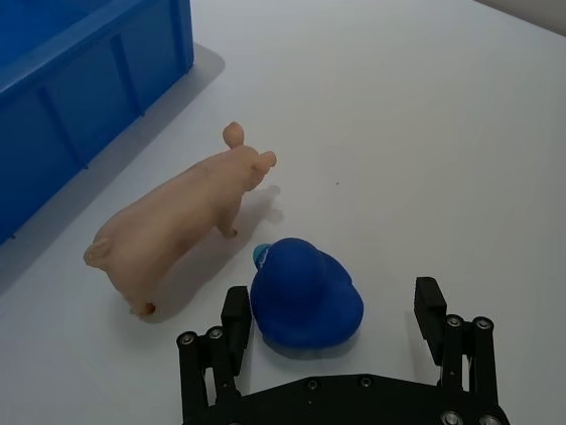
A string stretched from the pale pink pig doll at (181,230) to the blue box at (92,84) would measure 0.094 m.
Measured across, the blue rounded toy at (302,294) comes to 0.048 m.
